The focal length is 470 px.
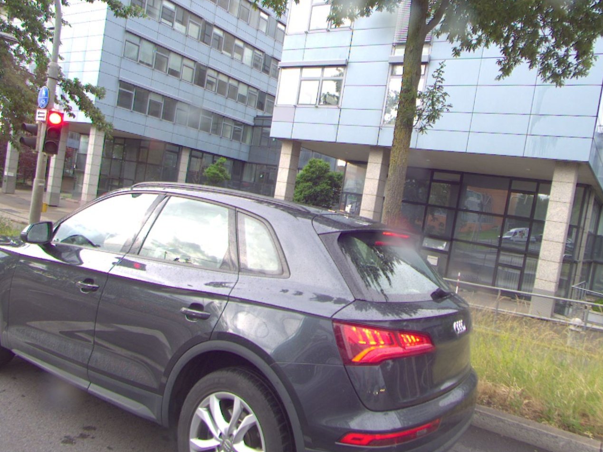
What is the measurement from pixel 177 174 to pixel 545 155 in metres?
30.1

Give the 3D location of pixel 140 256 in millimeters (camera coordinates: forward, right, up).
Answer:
(3058, -1023, -190)

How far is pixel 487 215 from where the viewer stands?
22809 mm

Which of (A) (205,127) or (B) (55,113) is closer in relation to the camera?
(B) (55,113)

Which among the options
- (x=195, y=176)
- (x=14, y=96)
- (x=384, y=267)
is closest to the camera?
(x=384, y=267)

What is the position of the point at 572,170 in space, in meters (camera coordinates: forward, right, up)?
(15.60, 9.32, 1.84)

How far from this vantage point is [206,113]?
41.8 metres

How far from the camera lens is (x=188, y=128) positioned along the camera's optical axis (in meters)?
39.1

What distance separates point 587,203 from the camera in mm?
21252

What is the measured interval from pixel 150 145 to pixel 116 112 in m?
5.56

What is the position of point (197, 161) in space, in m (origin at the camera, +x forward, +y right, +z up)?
(41.60, -9.03, 5.39)

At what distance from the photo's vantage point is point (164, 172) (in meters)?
38.4

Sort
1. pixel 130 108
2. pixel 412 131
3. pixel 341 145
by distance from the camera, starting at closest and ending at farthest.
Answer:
pixel 412 131, pixel 341 145, pixel 130 108

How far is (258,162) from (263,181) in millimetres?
3885

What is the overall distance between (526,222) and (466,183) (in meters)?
3.51

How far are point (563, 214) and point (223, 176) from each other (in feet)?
86.6

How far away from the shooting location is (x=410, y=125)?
6.18 m

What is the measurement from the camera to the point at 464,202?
23.6 m

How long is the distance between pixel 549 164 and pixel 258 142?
33.0 meters

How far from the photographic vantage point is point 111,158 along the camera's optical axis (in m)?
42.5

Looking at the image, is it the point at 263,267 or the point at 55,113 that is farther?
the point at 55,113

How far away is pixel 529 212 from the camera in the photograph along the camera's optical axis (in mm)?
25128

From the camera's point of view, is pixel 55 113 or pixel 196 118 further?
pixel 196 118
